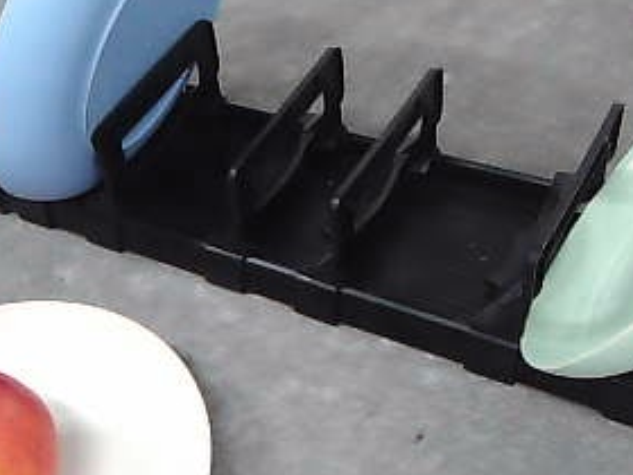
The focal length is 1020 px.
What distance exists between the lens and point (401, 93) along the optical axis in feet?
2.02

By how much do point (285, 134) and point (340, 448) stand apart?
166 mm

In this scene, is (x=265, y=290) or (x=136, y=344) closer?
(x=136, y=344)

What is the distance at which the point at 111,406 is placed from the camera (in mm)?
467

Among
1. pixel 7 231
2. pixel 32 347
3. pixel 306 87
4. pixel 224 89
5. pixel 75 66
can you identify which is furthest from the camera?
pixel 224 89

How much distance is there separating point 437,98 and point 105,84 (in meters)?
0.16

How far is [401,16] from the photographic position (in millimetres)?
669

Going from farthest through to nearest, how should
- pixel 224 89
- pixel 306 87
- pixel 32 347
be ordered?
pixel 224 89, pixel 306 87, pixel 32 347

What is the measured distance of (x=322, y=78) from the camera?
1.730ft

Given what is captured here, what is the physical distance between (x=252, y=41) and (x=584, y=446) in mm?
356

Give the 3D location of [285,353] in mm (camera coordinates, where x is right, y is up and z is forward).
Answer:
(-14, -56, 485)

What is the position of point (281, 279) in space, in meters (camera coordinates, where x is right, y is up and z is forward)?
(-0.017, -0.020, 0.496)

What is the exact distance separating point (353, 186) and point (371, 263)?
0.06m

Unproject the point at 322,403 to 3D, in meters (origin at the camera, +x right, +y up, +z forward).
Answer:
(0.003, -0.076, 0.462)

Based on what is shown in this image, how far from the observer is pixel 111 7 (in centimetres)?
45.5

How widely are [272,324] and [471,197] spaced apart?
0.12 m

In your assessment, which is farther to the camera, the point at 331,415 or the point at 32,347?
the point at 32,347

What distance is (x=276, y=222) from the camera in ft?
1.74

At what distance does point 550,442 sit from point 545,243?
0.08m

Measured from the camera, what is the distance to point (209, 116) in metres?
0.59

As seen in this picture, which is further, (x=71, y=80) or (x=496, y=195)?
(x=496, y=195)

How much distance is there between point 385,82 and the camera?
2.045 ft

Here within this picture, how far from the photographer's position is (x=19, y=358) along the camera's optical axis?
48.6 cm
